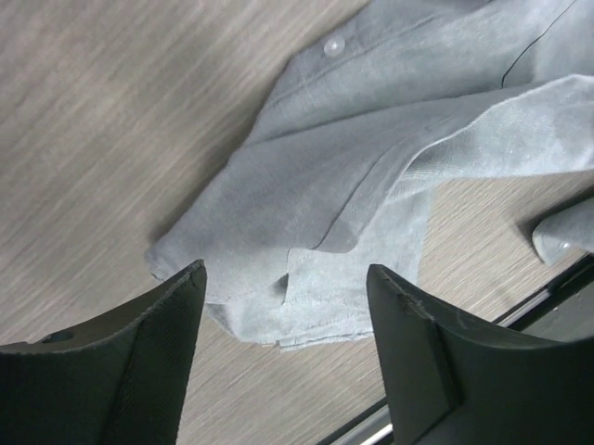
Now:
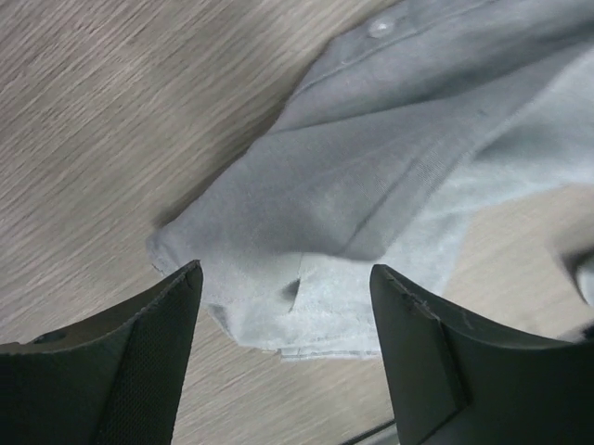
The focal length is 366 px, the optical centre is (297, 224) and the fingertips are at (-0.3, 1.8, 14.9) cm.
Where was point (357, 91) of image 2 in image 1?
[319, 104]
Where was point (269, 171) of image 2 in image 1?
[251, 179]
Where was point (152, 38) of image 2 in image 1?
[131, 72]
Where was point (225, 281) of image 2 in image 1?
[222, 279]
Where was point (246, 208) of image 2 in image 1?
[234, 213]
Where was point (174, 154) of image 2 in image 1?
[160, 173]
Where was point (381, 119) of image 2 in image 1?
[343, 127]
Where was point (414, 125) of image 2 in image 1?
[371, 132]
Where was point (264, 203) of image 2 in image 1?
[250, 207]
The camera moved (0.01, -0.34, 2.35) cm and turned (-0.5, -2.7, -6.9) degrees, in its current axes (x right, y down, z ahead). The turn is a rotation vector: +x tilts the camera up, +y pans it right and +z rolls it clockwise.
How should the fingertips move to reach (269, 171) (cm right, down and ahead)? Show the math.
Same point in image 1: (251, 179)
Lens distortion: small
Corrected for the turn = (251, 179) rotated by (0.5, 2.7, 6.9) degrees = (274, 172)
Disparity in x = 274 - 269 = 5 px, too small to triangulate
Depth ~ 18.6 cm
Right of the camera = (x - centre x) * depth / focal length = (269 - 297) * 18.6 / 366 = -1.4 cm
Down from the camera = (y - centre y) * depth / focal length = (171 - 224) * 18.6 / 366 = -2.7 cm
From the fingertips = (right, down, depth) - fingertips = (-1.4, -2.7, 18.6) - (-0.3, 1.8, 14.9) = (-1.1, -4.5, 3.7) cm
Between the fingers? no
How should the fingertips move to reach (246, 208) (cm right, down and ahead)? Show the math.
Same point in image 1: (234, 213)
Lens distortion: small
Corrected for the turn = (234, 213) rotated by (0.5, 2.7, 6.9) degrees = (254, 203)
Disparity in x = 254 - 246 = 8 px, too small to triangulate
Depth ~ 18.9 cm
Right of the camera = (x - centre x) * depth / focal length = (246 - 297) * 18.9 / 366 = -2.6 cm
Down from the camera = (y - centre y) * depth / focal length = (208 - 224) * 18.9 / 366 = -0.8 cm
From the fingertips = (right, down, depth) - fingertips = (-2.6, -0.8, 18.9) - (-0.3, 1.8, 14.9) = (-2.3, -2.6, 4.0) cm
Between the fingers? no
